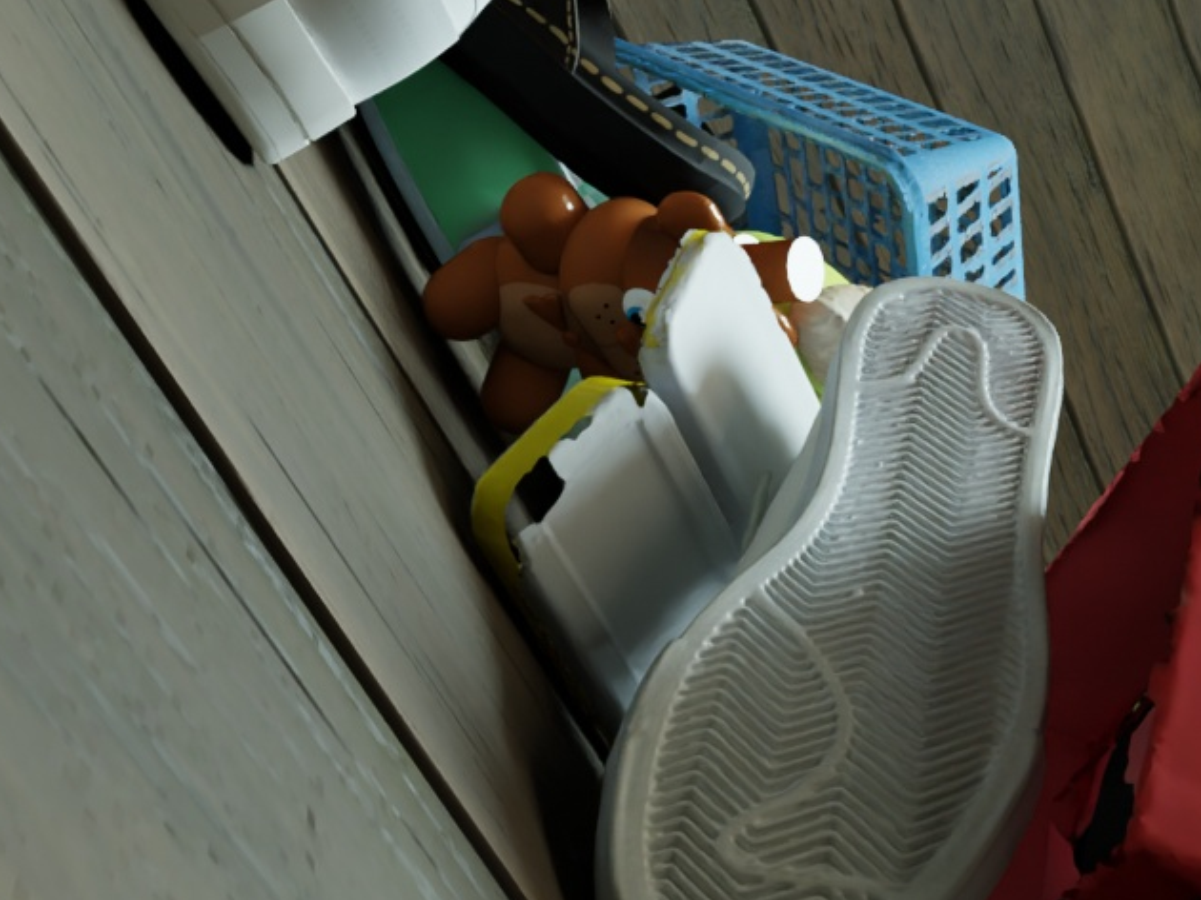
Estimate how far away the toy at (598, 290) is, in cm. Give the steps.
Edge pixels: (481, 399), (820, 247)
Physical span ≈ 11.8 cm
Apparent span = sqrt((820 - 481)^2 + (399 - 247)^2) = 372 px
Focal length ≈ 1750 px
Distance from the camera = focal length * physical span / apparent span = 1750 * 11.8 / 372 = 55.5 cm
